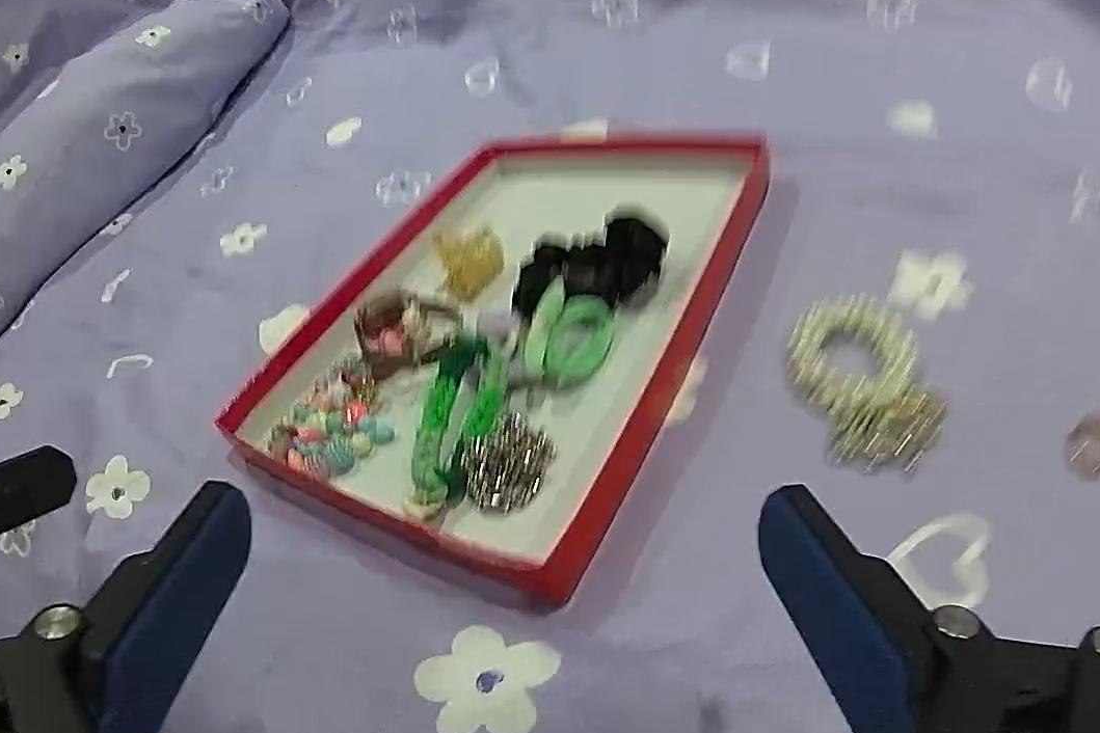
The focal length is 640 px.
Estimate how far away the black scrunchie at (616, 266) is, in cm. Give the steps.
Physical span ≈ 8.4 cm
Edges: (512, 298), (667, 240)
Apparent span = sqrt((667 - 512)^2 + (298 - 240)^2) = 165 px
Depth = focal length * physical span / apparent span = 640 * 8.4 / 165 = 32.6 cm
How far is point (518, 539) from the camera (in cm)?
23.0
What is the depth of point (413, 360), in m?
0.33
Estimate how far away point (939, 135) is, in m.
0.32
